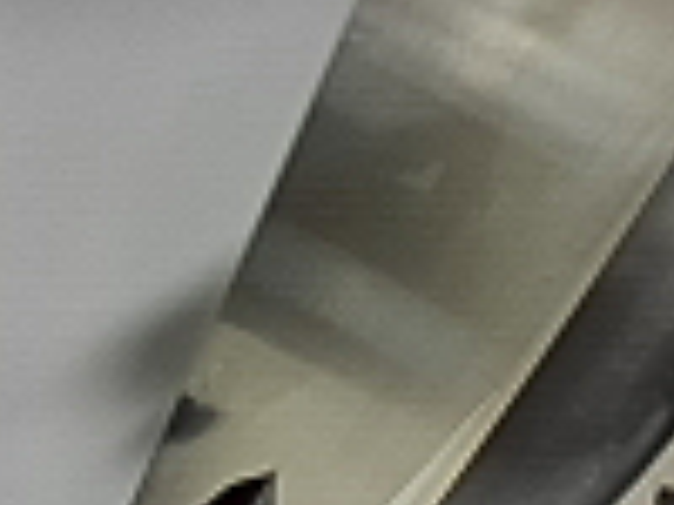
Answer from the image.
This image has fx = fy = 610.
Along the viewing direction, how far away is the surface at (x=272, y=353)? Use a full sentence.
Answer: Relative to the camera, the surface at (x=272, y=353) sits at a depth of 14.8 cm.
Tell me how far it is between the surface at (x=272, y=353) and the surface at (x=347, y=286). Use a full sentence.
Answer: Taking depth into account, the surface at (x=272, y=353) and the surface at (x=347, y=286) are 2.9 cm apart.
Give me the range from the camera to the surface at (x=151, y=252). Use a full sentence.
Answer: The picture puts the surface at (x=151, y=252) at a depth of 8.1 cm.
Tell me the distance from the camera to the surface at (x=158, y=131). Tell me briefly.
Answer: The depth at the surface at (x=158, y=131) is 6.8 cm.
What's the camera's distance to the surface at (x=185, y=333)? Use a full sentence.
Answer: In this image, the depth of the surface at (x=185, y=333) is roughly 9.9 cm.
Tell me which of the surface at (x=185, y=171) and the surface at (x=347, y=286) is more distant from the lens. Use a full sentence.
Answer: Of the surface at (x=185, y=171) and the surface at (x=347, y=286), the one sitting further away is the surface at (x=347, y=286).
Depth estimate for the surface at (x=374, y=117), please. Use a full sentence.
Answer: Measured from the camera, the surface at (x=374, y=117) is 14.8 cm away.
Checking: how far is the surface at (x=374, y=117) from the surface at (x=185, y=171)? Use a full sentence.
Answer: The vector from the surface at (x=374, y=117) to the surface at (x=185, y=171) has a length of 8.0 cm.
